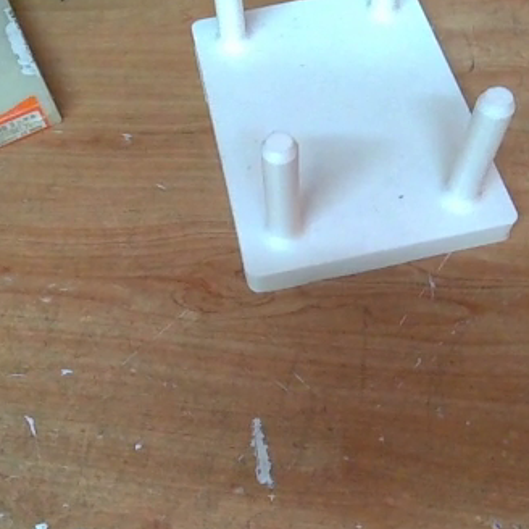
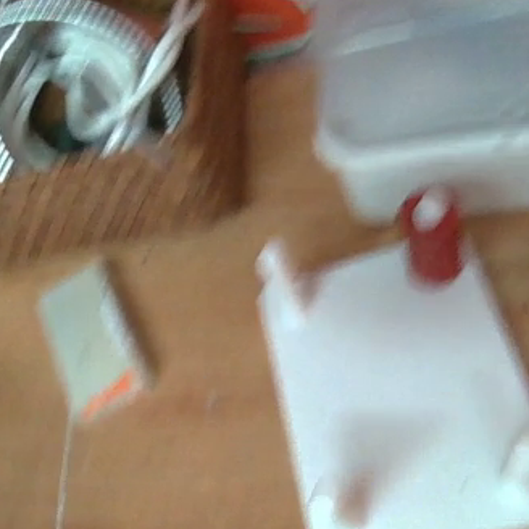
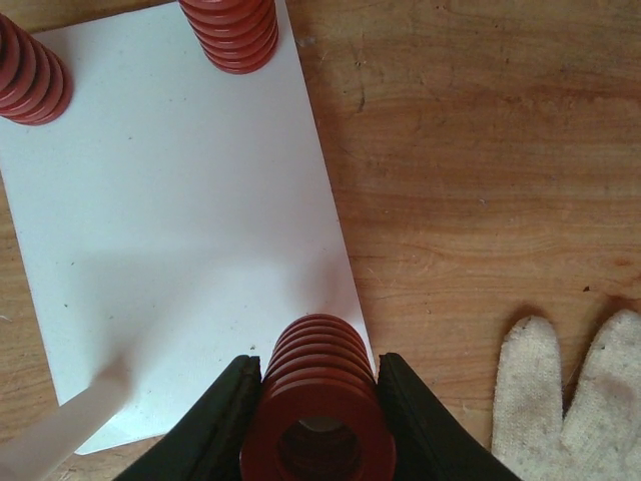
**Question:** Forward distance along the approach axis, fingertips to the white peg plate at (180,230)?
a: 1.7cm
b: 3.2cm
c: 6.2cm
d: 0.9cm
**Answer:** c

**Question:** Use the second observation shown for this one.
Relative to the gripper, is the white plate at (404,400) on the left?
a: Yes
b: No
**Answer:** b

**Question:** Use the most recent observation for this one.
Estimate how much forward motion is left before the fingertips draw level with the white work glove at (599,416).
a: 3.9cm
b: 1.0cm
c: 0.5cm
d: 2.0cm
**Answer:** a

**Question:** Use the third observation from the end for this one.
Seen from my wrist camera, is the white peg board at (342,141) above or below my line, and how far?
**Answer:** up 0.6cm

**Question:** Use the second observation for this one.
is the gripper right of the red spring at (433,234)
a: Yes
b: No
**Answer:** b

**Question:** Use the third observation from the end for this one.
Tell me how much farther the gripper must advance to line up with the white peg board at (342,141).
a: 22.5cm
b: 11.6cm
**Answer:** a

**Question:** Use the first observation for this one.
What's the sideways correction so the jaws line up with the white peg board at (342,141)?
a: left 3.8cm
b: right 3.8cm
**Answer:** b

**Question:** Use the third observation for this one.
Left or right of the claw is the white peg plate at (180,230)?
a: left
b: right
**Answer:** a

